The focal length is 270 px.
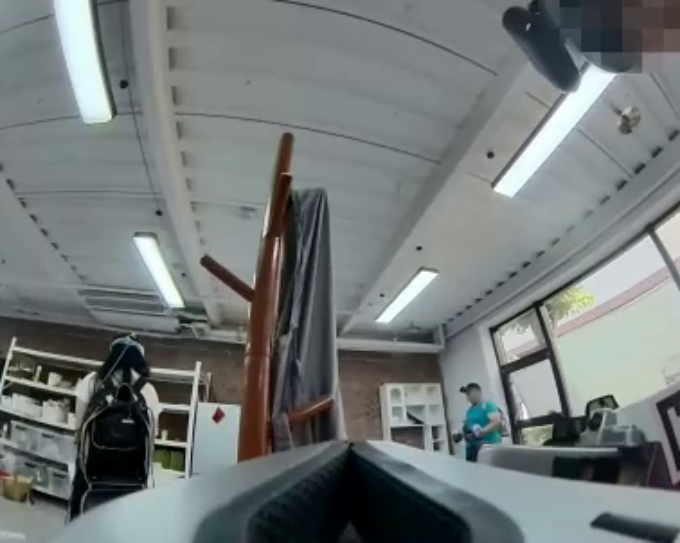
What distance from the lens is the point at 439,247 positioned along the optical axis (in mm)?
2805

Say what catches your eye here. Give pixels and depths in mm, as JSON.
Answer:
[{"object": "brown coat stand", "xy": [261, 328], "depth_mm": 337}]

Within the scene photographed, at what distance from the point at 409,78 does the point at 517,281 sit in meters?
2.887

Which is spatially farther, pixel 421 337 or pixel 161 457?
pixel 421 337

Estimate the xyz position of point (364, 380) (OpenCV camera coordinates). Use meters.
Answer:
(0.380, 1.715, 4.035)

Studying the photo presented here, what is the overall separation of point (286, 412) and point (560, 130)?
199.2cm

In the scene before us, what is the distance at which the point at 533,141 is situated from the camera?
1384 millimetres

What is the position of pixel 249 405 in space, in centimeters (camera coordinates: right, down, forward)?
(-10.6, 15.1, 27.9)

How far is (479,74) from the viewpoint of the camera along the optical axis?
4.630ft

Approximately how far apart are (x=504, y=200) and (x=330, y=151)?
1.596 metres

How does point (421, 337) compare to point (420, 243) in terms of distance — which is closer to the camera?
point (420, 243)

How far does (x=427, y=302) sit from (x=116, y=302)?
4430 mm

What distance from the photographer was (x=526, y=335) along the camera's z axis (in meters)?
3.323

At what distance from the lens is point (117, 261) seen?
2.698 m

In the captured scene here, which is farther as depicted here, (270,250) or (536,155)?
(536,155)

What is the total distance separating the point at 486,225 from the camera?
8.261 ft

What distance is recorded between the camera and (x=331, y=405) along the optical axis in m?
0.336

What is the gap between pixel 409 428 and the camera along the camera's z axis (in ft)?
12.249
